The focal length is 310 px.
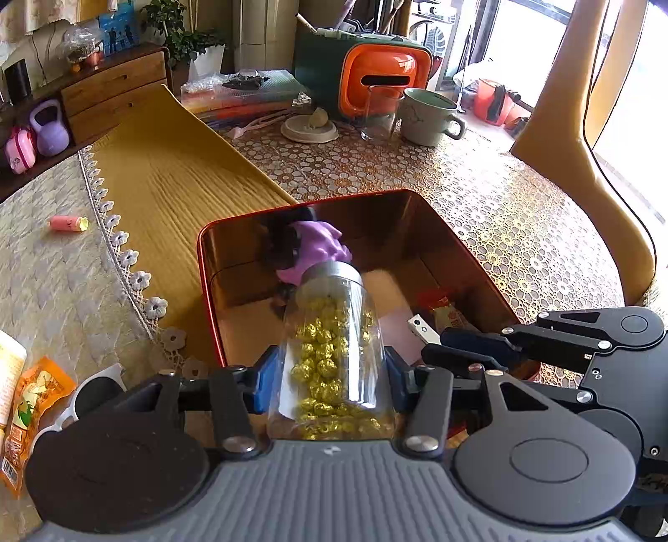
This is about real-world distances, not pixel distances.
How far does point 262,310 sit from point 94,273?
0.586 ft

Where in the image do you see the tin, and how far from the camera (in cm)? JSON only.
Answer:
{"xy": [422, 213], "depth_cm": 25.7}

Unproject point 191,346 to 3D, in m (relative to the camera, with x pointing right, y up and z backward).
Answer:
(-0.104, -0.052, -0.215)

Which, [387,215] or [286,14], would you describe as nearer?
[387,215]

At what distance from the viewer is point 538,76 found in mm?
1722

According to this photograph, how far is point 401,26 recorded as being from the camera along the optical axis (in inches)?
41.33

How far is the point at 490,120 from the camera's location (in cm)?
203.0

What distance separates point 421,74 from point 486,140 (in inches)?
7.38

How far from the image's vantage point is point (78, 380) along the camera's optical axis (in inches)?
7.03

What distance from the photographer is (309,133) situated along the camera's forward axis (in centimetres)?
42.0

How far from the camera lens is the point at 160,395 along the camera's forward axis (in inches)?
2.87

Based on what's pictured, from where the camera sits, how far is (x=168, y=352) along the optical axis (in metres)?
0.209

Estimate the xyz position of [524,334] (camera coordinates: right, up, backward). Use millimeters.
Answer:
(109, -32, -150)

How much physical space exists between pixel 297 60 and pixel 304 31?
0.193 feet

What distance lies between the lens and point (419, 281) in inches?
10.78

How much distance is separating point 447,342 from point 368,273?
113 millimetres

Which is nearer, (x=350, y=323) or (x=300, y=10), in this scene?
(x=350, y=323)

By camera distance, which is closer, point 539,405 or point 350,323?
point 539,405
